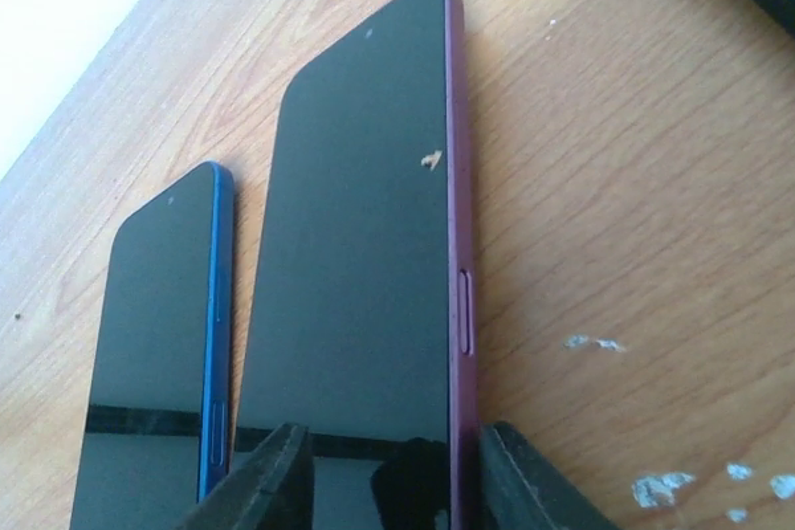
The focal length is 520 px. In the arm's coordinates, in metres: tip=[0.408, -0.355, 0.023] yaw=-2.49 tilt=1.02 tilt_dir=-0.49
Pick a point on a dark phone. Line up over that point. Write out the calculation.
Dark phone: pixel (359, 350)
Spot straight below the gripper: (405, 456)
Error right in the image: about -0.012 m
Error up in the image: about 0.023 m
Image right, in the arm's axes = (cos(yaw), sin(yaw)) = (cos(-2.49), sin(-2.49)) = (-0.795, -0.606)
Image up, in the arm's axes = (-sin(yaw), cos(yaw)) = (0.606, -0.795)
Move = error right * image right + error up * image up = -0.012 * (-0.795, -0.606) + 0.023 * (0.606, -0.795) = (0.023, -0.011) m
New position = tip + move = (0.408, -0.355) + (0.023, -0.011) = (0.431, -0.366) m
Length of the move = sqrt(0.023^2 + (-0.011)^2) = 0.025 m
Lined up already (within 0.02 m)? 0.025 >= 0.02, so no
